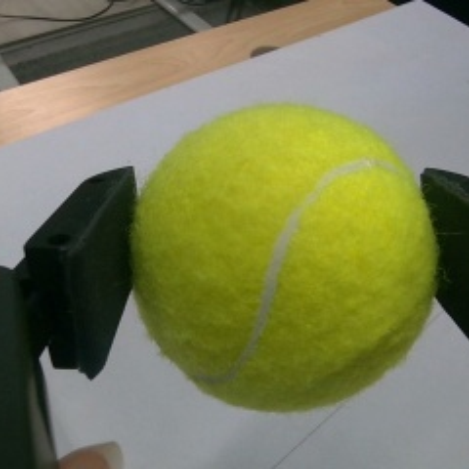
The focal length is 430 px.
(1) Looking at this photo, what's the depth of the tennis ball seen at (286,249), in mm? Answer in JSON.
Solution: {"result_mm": 77}
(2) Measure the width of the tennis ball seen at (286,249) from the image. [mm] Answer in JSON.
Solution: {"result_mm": 65}
